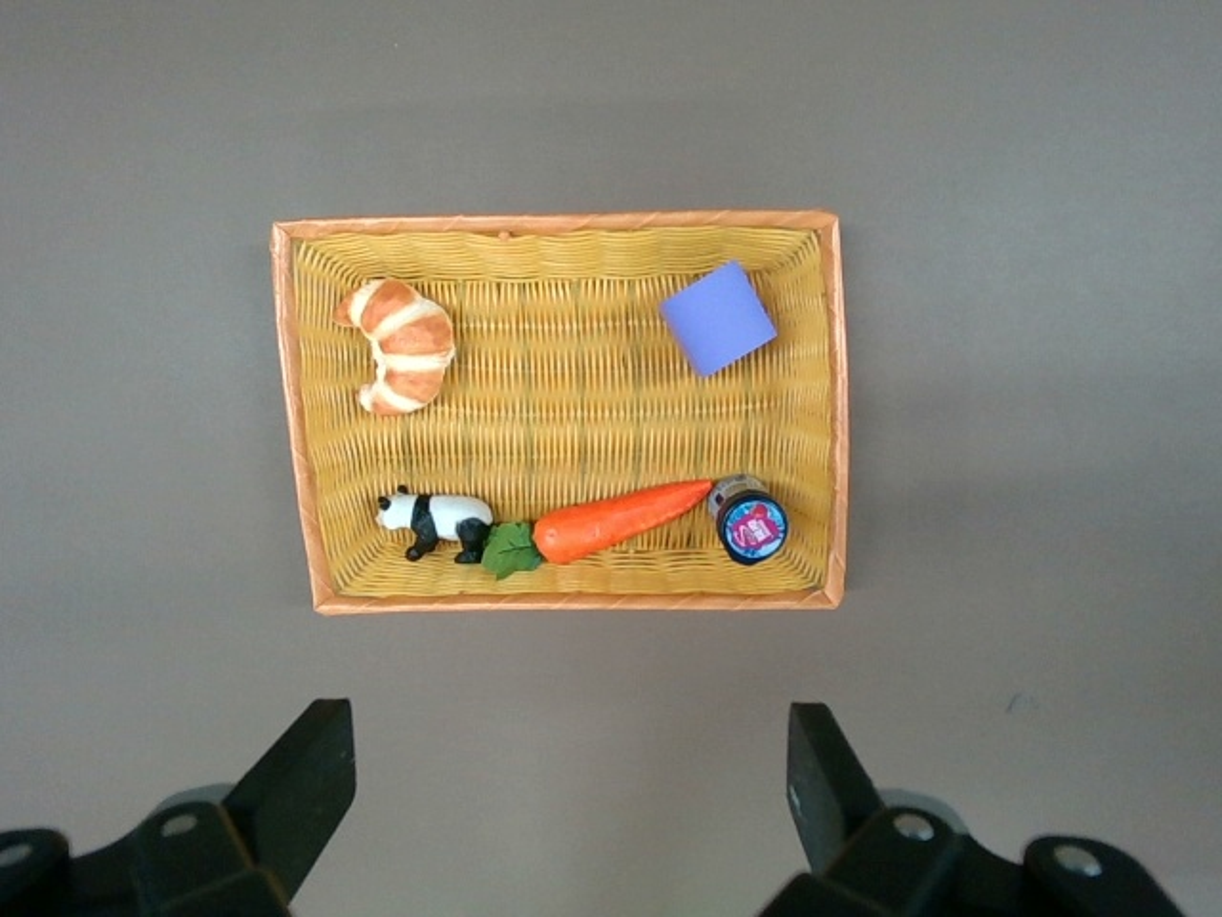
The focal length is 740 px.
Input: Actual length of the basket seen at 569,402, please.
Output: Approximately 15.6 inches.
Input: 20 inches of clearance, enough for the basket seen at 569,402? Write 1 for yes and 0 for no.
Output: 1
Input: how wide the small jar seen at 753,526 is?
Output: I'd say 1.7 inches.
